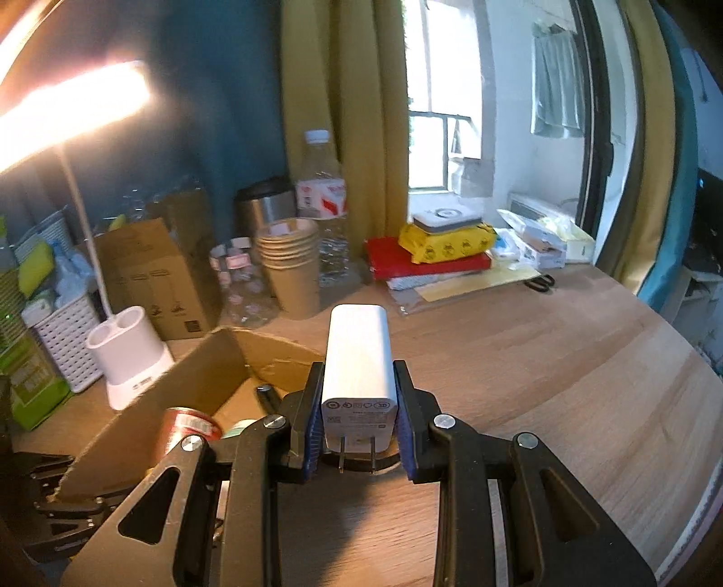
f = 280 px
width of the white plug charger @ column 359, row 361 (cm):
2.7
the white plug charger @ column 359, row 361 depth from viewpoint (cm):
10.6
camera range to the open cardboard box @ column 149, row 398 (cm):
16.7
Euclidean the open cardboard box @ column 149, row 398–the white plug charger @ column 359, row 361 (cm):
18.6
